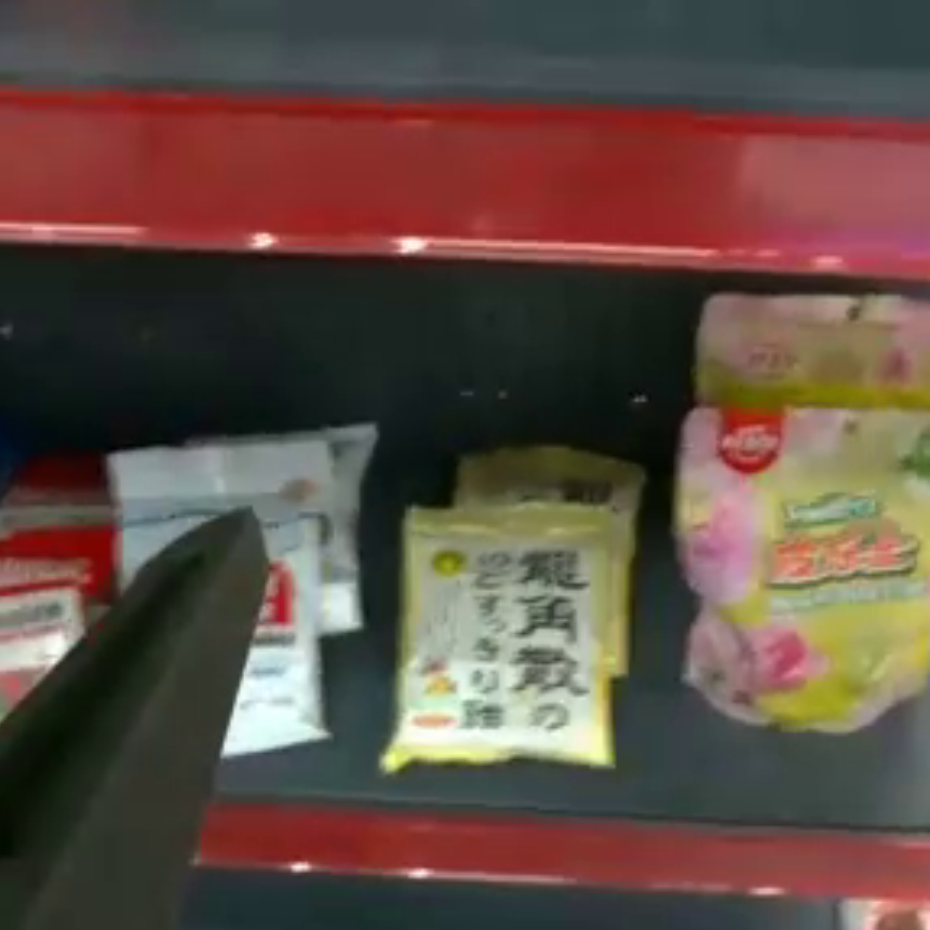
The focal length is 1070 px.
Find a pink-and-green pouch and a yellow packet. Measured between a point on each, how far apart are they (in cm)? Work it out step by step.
Pink-and-green pouch: pixel (834, 533), depth ≈ 55.2 cm
Yellow packet: pixel (507, 633), depth ≈ 64.9 cm
Offset in the image plane ≈ 18.6 cm
Depth offset = 64.9 - 55.2 = 9.7 cm
Total distance = √(offset in the image plane² + depth offset²) = √(18.6² + 9.7²) = 21.0 cm
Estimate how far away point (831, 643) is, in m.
0.59
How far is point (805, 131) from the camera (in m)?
0.28
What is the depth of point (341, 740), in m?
0.63
